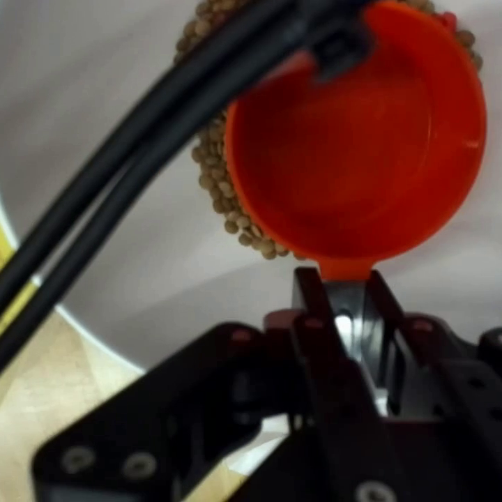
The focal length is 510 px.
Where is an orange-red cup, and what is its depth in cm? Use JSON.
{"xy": [356, 148], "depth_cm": 18.4}
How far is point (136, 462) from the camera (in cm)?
8.5
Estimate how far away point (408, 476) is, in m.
0.082
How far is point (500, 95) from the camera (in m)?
0.171
